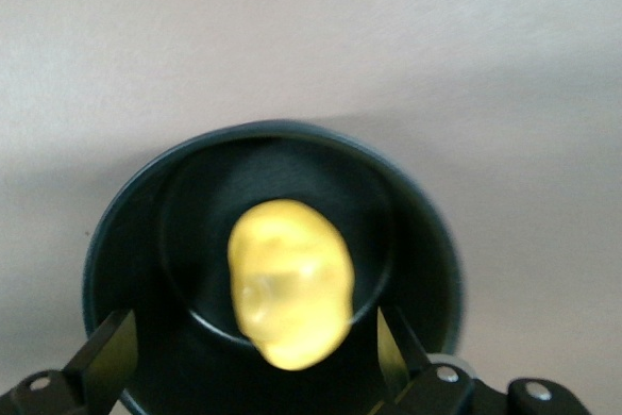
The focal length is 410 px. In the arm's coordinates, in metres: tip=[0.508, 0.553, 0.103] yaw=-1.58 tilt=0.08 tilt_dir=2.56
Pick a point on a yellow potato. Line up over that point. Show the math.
Yellow potato: at (290, 280)
Going straight down, the gripper lands at: (266, 265)
Error right in the picture ≈ 0.012 m
Error up in the picture ≈ -0.007 m
Picture right, in the arm's axes = (cos(yaw), sin(yaw)) = (cos(-1.58), sin(-1.58)) = (-0.009, -1.000)
Picture up, in the arm's axes = (-sin(yaw), cos(yaw)) = (1.000, -0.009)
Move = error right × picture right + error up × picture up = 0.012 × (-0.009, -1.000) + (-0.007) × (1.000, -0.009) = (-0.007, -0.012) m
Goal = tip + move = (0.508, 0.553) + (-0.007, -0.012) = (0.501, 0.541) m
Distance to move = √((-0.007)² + (-0.012)²) = 0.014 m
Already lined up (within 0.02 m)? 0.014 < 0.02, so yes
